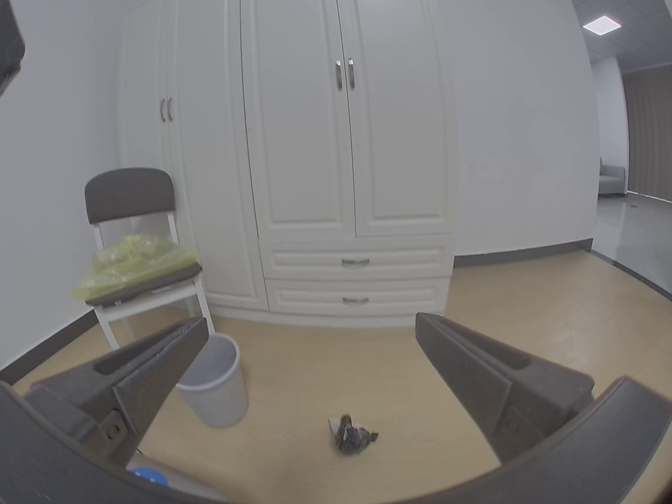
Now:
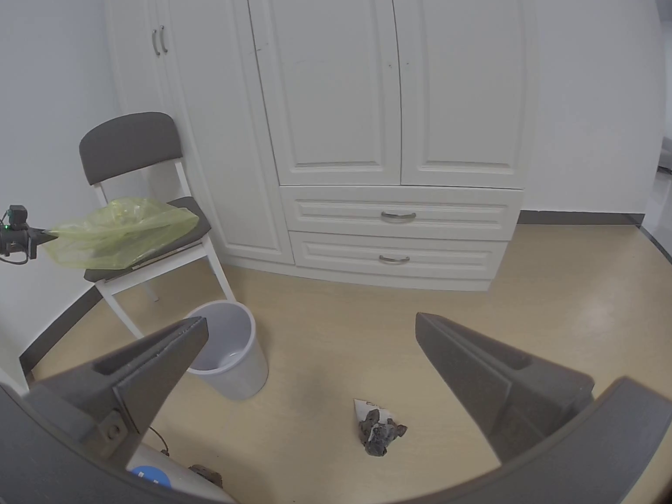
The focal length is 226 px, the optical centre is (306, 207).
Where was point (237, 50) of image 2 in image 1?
[232, 128]
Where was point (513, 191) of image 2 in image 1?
[447, 235]
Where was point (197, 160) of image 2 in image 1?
[187, 215]
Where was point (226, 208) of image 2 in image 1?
[209, 258]
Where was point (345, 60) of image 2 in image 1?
[312, 143]
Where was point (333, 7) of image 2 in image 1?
[305, 103]
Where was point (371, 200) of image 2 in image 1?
[333, 250]
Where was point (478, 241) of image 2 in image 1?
[424, 279]
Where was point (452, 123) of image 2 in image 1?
[392, 188]
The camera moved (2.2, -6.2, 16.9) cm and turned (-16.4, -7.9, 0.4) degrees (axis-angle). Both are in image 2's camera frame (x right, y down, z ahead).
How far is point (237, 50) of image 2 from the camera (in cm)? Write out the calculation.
Match in image 1: (232, 128)
Lens distortion: too large to triangulate
Depth ≈ 59.5 cm
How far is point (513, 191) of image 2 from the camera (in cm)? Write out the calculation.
Match in image 1: (447, 235)
Lens distortion: too large to triangulate
Depth ≈ 52.9 cm
